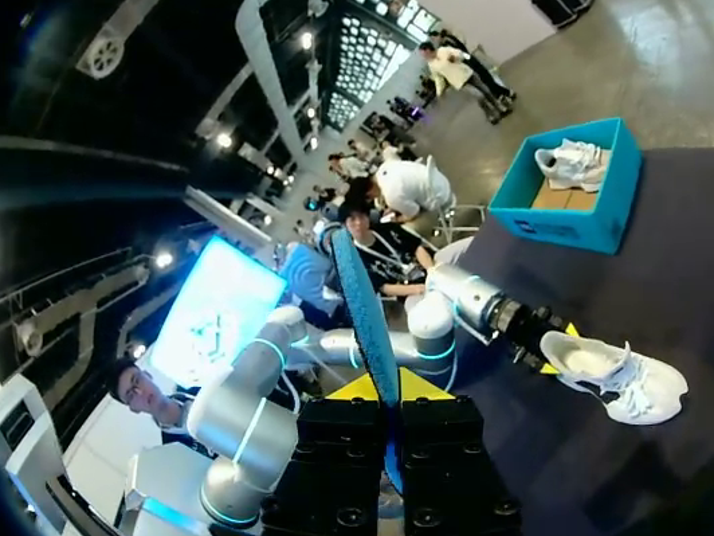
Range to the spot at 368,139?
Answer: around 22.1ft
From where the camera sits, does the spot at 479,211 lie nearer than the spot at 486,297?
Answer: no
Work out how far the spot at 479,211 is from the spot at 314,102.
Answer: around 20.6ft
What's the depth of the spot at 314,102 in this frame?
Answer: around 22.1ft
